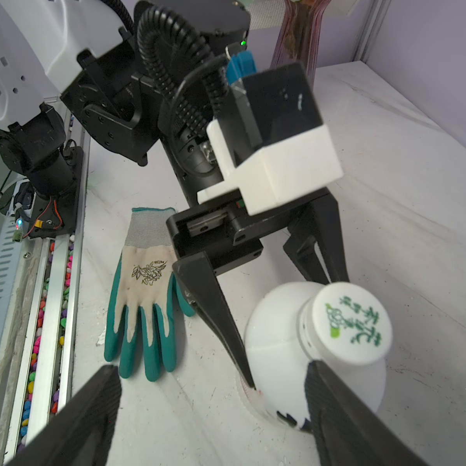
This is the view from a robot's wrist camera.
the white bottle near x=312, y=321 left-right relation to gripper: right
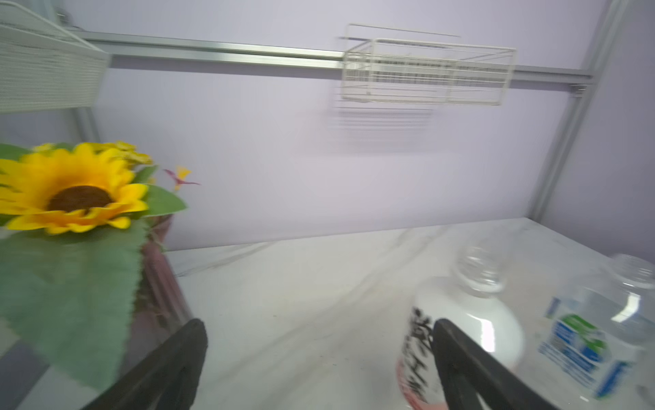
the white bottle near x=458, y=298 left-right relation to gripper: right
